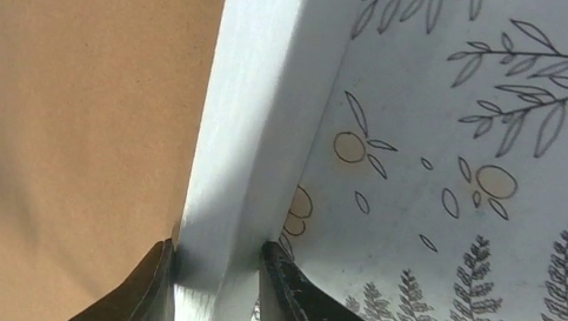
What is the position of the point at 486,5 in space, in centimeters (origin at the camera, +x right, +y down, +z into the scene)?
(3.8, -2.9, 10.3)

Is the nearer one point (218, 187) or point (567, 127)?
point (567, 127)

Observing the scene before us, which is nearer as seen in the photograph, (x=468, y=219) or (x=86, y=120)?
(x=468, y=219)

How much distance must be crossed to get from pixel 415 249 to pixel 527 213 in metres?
0.027

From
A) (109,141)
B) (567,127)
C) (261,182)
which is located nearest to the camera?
(567,127)

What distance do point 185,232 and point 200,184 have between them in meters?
0.018

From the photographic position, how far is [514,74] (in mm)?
103

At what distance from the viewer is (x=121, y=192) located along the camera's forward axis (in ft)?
0.510

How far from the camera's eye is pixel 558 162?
4.09 inches

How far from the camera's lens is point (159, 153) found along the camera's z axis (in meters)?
0.142

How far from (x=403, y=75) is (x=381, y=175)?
25mm

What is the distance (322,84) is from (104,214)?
8.9 centimetres

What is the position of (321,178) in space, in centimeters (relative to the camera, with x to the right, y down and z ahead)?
(0.9, 0.5, 13.6)

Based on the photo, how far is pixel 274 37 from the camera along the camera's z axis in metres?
0.105

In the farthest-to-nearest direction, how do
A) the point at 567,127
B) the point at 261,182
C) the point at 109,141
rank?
1. the point at 109,141
2. the point at 261,182
3. the point at 567,127

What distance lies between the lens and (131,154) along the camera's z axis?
14.8cm

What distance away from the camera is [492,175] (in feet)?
0.366

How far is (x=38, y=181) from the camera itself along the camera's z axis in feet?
0.597

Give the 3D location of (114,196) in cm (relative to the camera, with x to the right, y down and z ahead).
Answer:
(-5.5, 1.2, 15.8)

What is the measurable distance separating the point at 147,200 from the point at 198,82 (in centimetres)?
4.3

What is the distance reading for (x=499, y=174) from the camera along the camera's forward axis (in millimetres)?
111

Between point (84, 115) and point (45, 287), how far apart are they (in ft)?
0.305
